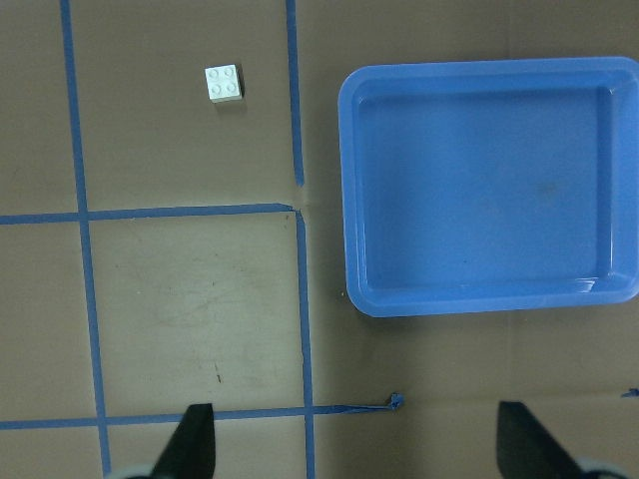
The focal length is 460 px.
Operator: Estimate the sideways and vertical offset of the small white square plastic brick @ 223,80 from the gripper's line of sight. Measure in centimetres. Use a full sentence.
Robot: Move 12.0 centimeters to the left and 19.0 centimeters up to align with the small white square plastic brick @ 223,80.
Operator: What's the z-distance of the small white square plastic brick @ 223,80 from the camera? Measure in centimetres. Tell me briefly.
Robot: I'd estimate 49.2 centimeters.
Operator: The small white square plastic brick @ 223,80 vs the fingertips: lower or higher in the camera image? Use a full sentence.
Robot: In the camera image, the small white square plastic brick @ 223,80 appears higher than the fingertips.
